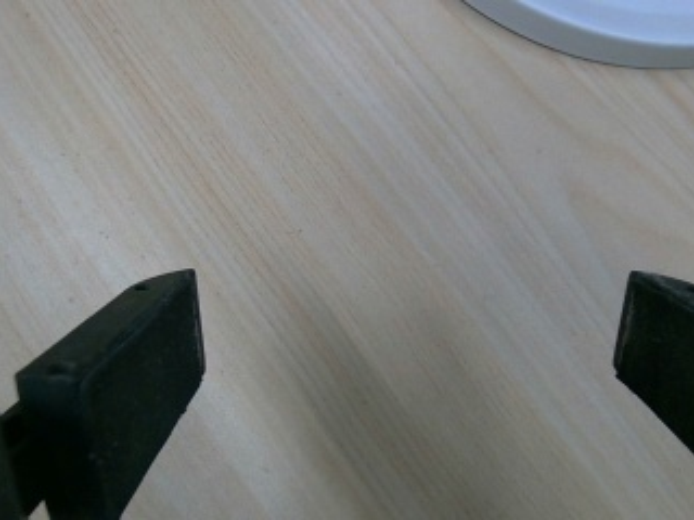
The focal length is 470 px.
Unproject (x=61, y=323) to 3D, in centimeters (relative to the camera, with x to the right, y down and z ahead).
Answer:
(-8.3, 1.9, 14.1)

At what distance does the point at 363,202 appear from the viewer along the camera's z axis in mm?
148

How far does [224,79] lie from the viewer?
0.15 metres

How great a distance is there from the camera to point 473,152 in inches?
5.92

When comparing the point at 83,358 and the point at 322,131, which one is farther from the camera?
the point at 322,131

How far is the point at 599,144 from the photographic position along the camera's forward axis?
15.2cm

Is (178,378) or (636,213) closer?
(178,378)

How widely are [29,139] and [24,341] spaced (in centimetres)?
6.2

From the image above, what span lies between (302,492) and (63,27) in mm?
163

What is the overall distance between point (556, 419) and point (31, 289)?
0.16 metres

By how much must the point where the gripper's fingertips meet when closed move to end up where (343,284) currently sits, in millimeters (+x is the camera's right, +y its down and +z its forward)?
(-15, 1, 32)

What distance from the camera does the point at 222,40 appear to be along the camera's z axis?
155 mm

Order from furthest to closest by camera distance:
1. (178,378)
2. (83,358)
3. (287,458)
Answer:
(287,458), (178,378), (83,358)

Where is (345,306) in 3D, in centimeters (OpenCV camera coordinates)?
(0.0, 1.4, 14.3)

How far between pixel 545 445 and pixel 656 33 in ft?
0.44

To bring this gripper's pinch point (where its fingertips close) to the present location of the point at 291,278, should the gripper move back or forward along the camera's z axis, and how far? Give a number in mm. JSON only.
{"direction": "forward", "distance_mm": 32}

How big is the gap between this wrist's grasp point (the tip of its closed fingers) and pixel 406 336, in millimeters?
34

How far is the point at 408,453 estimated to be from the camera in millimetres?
136

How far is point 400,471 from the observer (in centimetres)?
13.6

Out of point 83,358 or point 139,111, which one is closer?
point 83,358

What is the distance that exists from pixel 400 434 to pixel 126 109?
131mm

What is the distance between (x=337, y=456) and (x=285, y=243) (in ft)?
0.21

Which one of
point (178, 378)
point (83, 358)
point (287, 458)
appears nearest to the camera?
point (83, 358)

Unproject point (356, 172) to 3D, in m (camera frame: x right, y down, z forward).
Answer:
(0.003, -0.028, 0.149)

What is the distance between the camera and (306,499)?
0.441 feet

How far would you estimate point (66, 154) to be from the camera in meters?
0.15

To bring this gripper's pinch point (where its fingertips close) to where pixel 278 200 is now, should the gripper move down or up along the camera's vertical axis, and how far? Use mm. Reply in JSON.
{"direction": "up", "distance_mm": 25}
